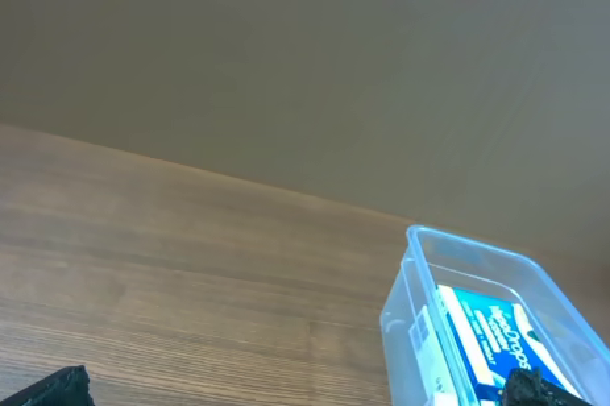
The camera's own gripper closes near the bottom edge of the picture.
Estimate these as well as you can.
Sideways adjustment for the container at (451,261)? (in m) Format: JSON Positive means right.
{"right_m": 0.140}

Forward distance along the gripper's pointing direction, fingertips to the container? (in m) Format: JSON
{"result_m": 0.272}

